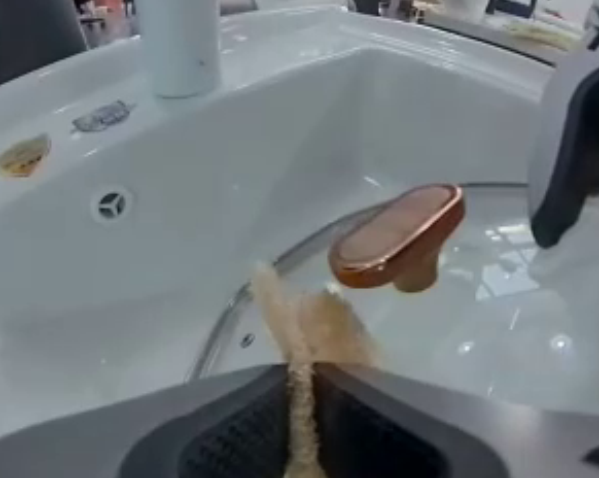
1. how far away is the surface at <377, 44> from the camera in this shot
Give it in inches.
The depth is 11.4 in.
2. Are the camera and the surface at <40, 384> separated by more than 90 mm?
yes
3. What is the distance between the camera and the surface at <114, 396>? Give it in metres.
Roughly 0.184 m from the viewpoint.
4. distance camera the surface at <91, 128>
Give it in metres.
About 0.166 m from the camera.
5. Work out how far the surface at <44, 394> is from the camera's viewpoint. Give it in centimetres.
It's 13.7 cm away.
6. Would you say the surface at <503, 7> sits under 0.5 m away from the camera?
no
